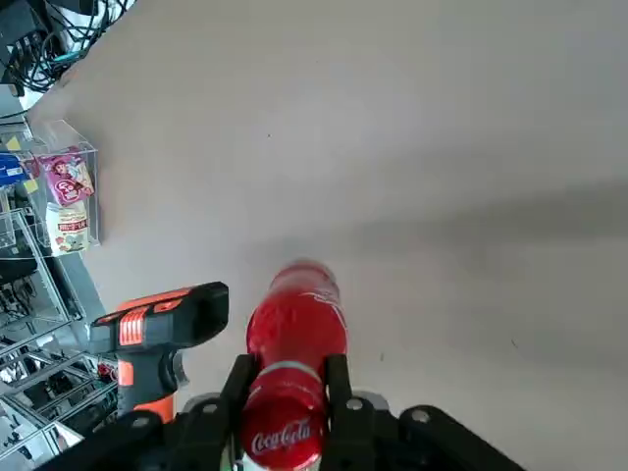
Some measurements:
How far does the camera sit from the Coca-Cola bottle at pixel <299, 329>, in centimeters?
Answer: 16.4cm
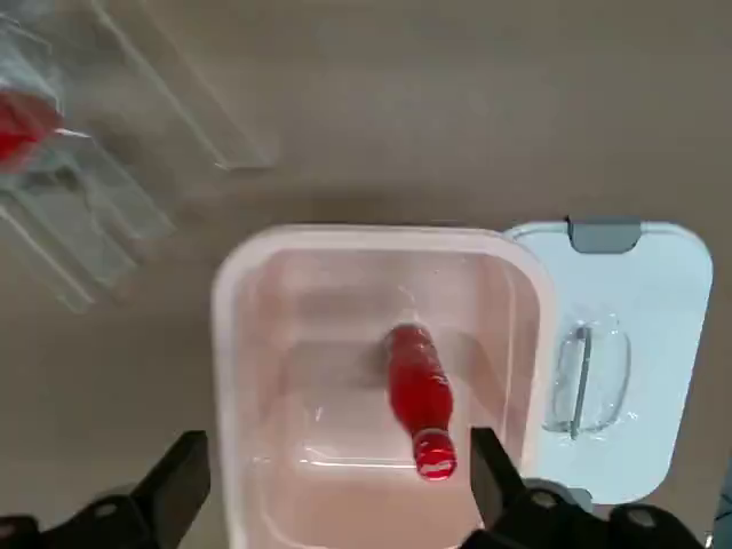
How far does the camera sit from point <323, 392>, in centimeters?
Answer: 47.6cm
